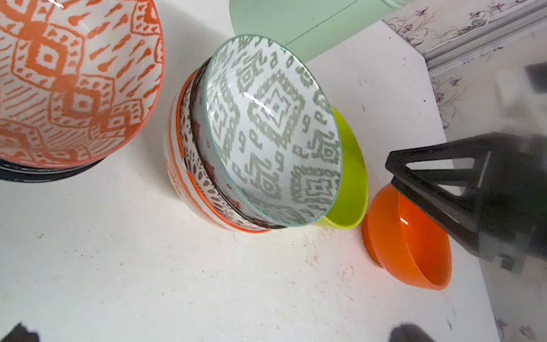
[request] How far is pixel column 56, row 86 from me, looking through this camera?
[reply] Approximately 197 mm.
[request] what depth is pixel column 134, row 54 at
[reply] Approximately 204 mm.
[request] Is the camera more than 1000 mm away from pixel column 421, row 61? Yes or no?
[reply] No.
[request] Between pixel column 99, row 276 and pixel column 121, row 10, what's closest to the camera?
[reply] Pixel column 121, row 10.
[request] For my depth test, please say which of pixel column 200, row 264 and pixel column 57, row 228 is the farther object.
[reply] Pixel column 200, row 264.
